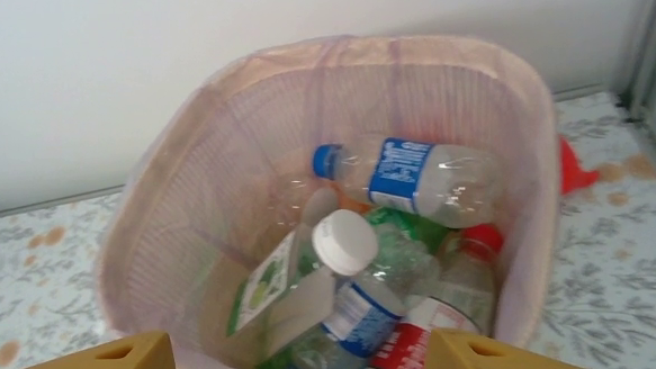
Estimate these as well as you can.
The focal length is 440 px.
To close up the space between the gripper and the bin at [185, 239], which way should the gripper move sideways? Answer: Left.
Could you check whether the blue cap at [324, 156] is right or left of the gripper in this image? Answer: Right.
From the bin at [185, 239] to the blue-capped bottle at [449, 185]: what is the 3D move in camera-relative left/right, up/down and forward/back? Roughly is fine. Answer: Right: 0.19 metres, up: 0.04 metres, back: 0.02 metres.
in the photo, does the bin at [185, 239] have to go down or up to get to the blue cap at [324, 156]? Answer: Up.
